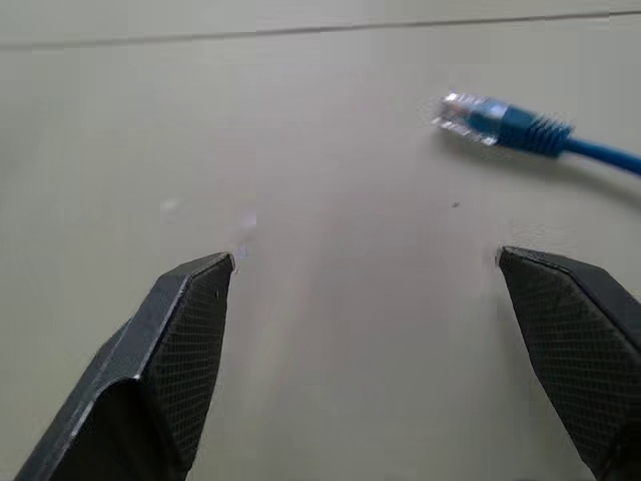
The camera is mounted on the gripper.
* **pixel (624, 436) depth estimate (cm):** 5.9
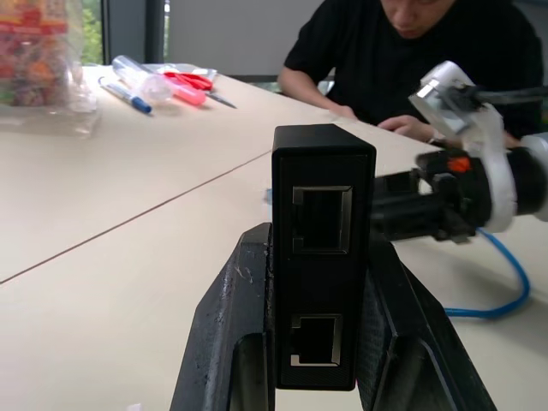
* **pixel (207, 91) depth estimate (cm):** 61.0
